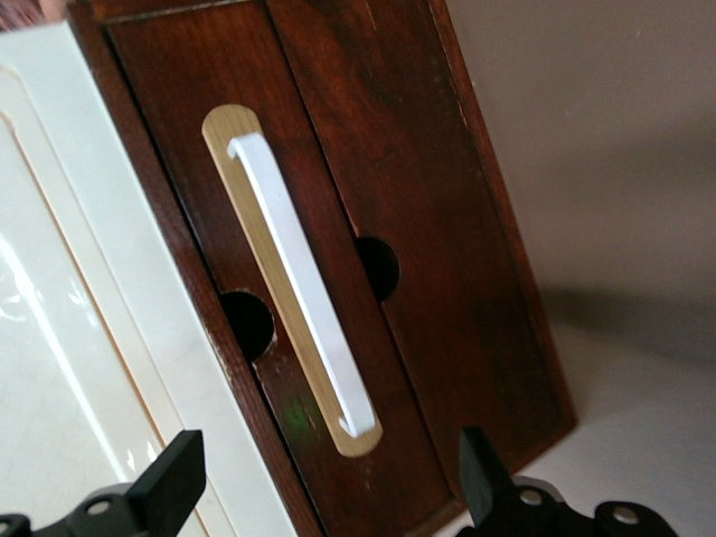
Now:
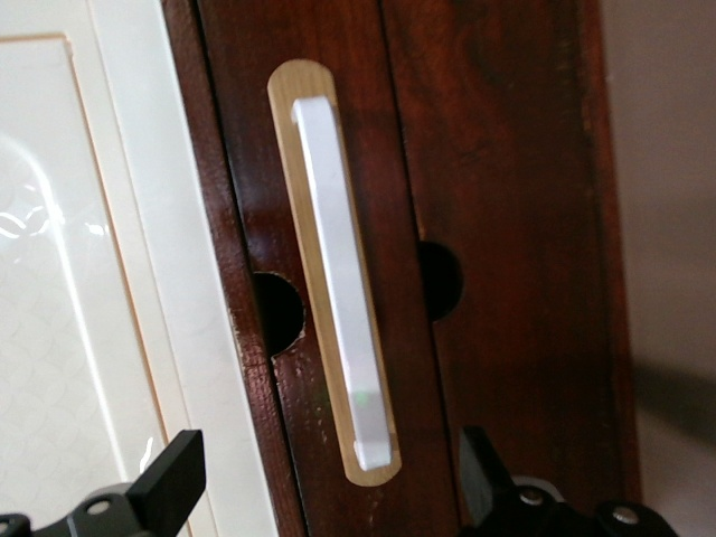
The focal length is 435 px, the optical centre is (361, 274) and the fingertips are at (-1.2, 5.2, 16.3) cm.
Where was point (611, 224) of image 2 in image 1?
[501, 195]
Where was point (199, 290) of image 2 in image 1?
[176, 318]
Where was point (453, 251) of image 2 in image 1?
[385, 240]
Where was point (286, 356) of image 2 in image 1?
[265, 359]
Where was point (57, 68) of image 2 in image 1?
[3, 144]
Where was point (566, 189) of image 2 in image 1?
[461, 174]
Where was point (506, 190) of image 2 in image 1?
[415, 183]
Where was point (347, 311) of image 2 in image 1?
[315, 307]
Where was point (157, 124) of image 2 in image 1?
[108, 179]
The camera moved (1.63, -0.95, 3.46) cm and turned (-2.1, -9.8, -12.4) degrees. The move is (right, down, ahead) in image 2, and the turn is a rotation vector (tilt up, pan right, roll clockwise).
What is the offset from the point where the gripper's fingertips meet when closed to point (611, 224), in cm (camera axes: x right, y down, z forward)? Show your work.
Match in image 1: (501, 195)
Lens distortion: small
With the camera's turn undone = (501, 195) rotated by (2.1, 9.8, 12.4) degrees = (607, 215)
Parallax in y = 215 − 224 = -9 px, too small to triangulate
Depth by eye ≈ 22.3 cm
Right of the camera = (x − centre x) × depth ÷ focal length = (611 − 361) × 22.3 ÷ 435 = 12.8 cm
Down from the camera = (y − centre y) × depth ÷ focal length = (224 − 274) × 22.3 ÷ 435 = -2.6 cm
Offset = (right, down, depth) − fingertips = (12.8, -2.6, 22.3) − (-1.2, 5.2, 16.3) = (14.0, -7.8, 6.0) cm
Between the fingers? no
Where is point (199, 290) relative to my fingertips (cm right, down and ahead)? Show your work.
Match in image 1: (176, 318)
Lens distortion: small
With the camera's turn undone = (176, 318) rotated by (2.1, 9.8, 12.4) degrees = (255, 269)
Parallax in x = 255 − 199 = 56 px
Pixels from centre = 255 − 361 = -106 px
Depth = (focal length × move right − pixels from centre × move ahead) ÷ parallax = (435 × 1.63 − (-106) × 3.46) ÷ 56 = (709.05 − (-366.76)) ÷ 56 = 1075.81 ÷ 56 = 19.2 cm
Right of the camera = (x − centre x) × depth ÷ focal length = (199 − 361) × 19.2 ÷ 435 = -7.2 cm
Down from the camera = (y − centre y) × depth ÷ focal length = (290 − 274) × 19.2 ÷ 435 = 0.7 cm
Offset = (right, down, depth) − fingertips = (-7.2, 0.7, 19.2) − (-1.2, 5.2, 16.3) = (-6.0, -4.5, 2.9) cm
Between the fingers? no
